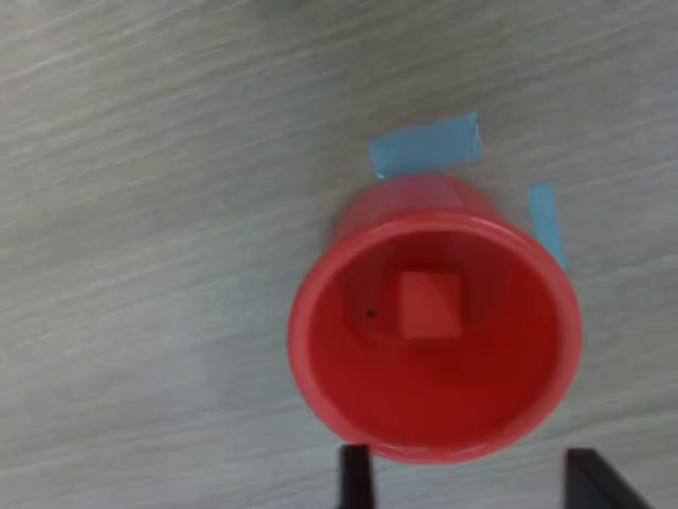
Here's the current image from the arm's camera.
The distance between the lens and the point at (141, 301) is 0.29 m.
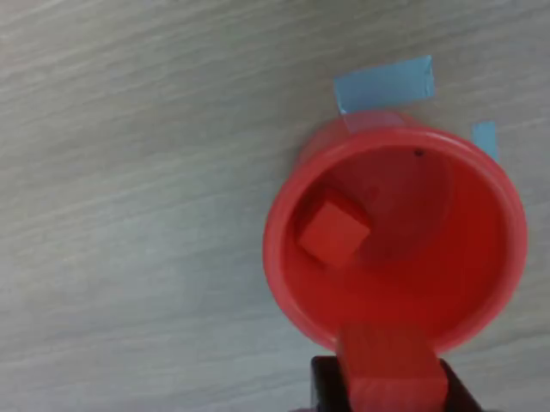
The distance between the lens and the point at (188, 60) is 0.24 m.
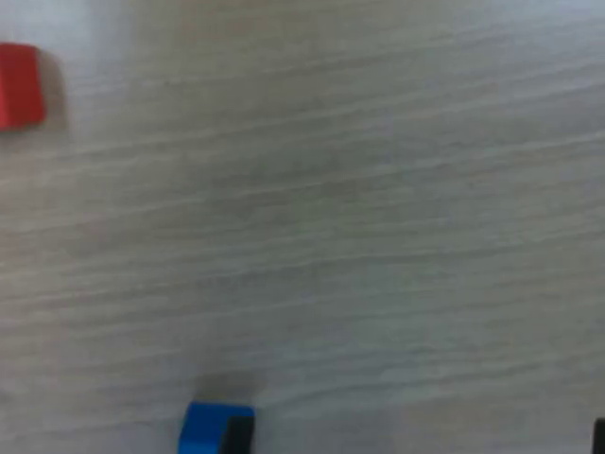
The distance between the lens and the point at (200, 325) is 0.22 m.
